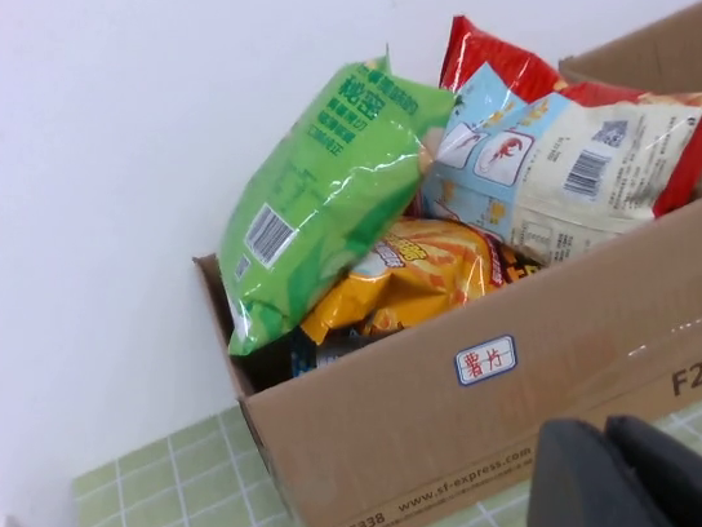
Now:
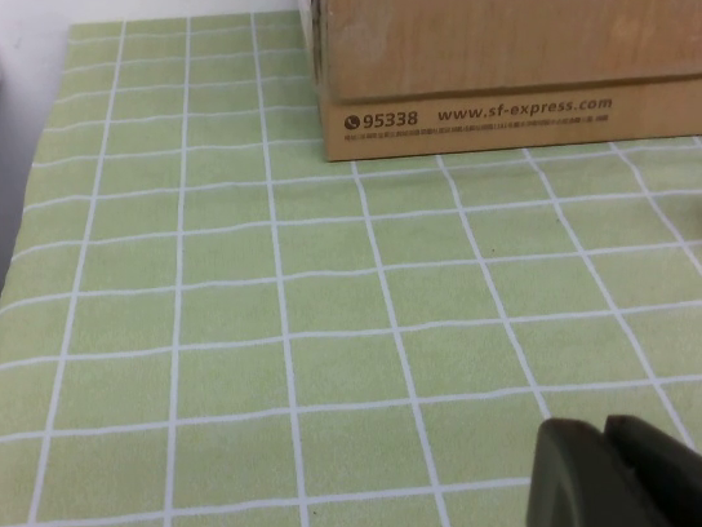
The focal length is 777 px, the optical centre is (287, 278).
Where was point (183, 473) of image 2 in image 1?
out of view
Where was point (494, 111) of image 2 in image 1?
[442, 489]
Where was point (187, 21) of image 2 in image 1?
[168, 441]
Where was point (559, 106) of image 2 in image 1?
[490, 467]
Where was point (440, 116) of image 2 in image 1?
[401, 508]
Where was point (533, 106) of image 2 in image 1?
[470, 474]
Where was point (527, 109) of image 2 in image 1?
[466, 478]
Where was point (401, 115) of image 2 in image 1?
[370, 519]
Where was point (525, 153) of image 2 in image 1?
[480, 507]
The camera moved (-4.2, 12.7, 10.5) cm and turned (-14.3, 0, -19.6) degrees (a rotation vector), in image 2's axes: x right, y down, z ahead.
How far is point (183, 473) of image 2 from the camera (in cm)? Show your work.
Same point in image 1: out of view, so can't triangulate
Depth ≈ 29.2 cm
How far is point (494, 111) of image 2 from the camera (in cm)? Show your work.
Same point in image 1: (442, 489)
Lens distortion: small
Corrected for the turn = (442, 489) rotated by (14.3, 0, 19.6) degrees = (391, 331)
Parallax in y = 331 − 111 = 220 px
Pixels from centre = 331 − 278 = 53 px
Depth = (focal length × move down − pixels from centre × move ahead) ÷ parallax = (777 × 12.7 − 53 × 10.5) ÷ 220 = (9867.9 − 556.5) ÷ 220 = 9311.4 ÷ 220 = 42.3 cm
